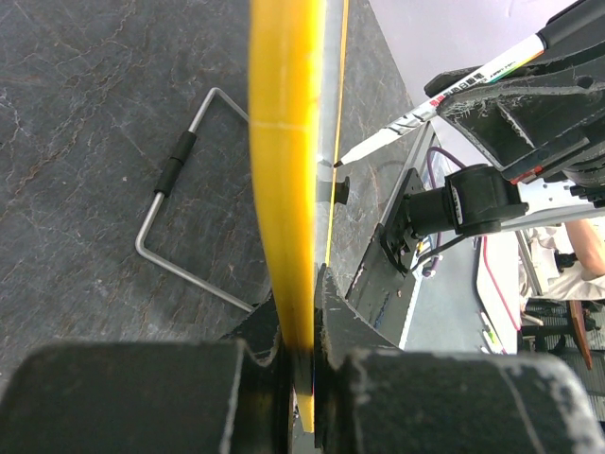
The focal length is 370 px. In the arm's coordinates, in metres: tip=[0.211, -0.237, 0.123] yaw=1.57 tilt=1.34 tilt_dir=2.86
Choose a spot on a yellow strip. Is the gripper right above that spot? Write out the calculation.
Yellow strip: pixel (286, 27)
Going straight down, the gripper lands at: (152, 305)
Error right in the image ≈ -0.079 m (measured parallel to the ground, though from here the point appears right of the landing spot)
Error up in the image ≈ 0.015 m
Image right, in the arm's axes = (cos(yaw), sin(yaw)) = (cos(1.57), sin(1.57)) = (0.001, 1.000)
Image up, in the arm's axes = (-sin(yaw), cos(yaw)) = (-1.000, 0.001)
Move = error right × image right + error up × image up = -0.079 × (0.001, 1.000) + 0.015 × (-1.000, 0.001) = (-0.015, -0.079) m
Target = tip + move = (0.211, -0.237) + (-0.015, -0.079) = (0.196, -0.316) m
Distance to move = √((-0.015)² + (-0.079)²) = 0.080 m
Lined up (within 0.02 m)? 0.080 ≥ 0.02, so no
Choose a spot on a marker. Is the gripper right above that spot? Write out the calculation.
Marker: pixel (534, 49)
Going straight down, the gripper lands at: (152, 305)
Error right in the image ≈ 0.088 m
Error up in the image ≈ 0.124 m
Image right, in the arm's axes = (cos(yaw), sin(yaw)) = (cos(1.57), sin(1.57)) = (0.001, 1.000)
Image up, in the arm's axes = (-sin(yaw), cos(yaw)) = (-1.000, 0.001)
Move = error right × image right + error up × image up = 0.088 × (0.001, 1.000) + 0.124 × (-1.000, 0.001) = (-0.124, 0.088) m
Target = tip + move = (0.211, -0.237) + (-0.124, 0.088) = (0.087, -0.149) m
Distance to move = √((-0.124)² + 0.088²) = 0.152 m
Lined up (within 0.02 m)? 0.152 ≥ 0.02, so no
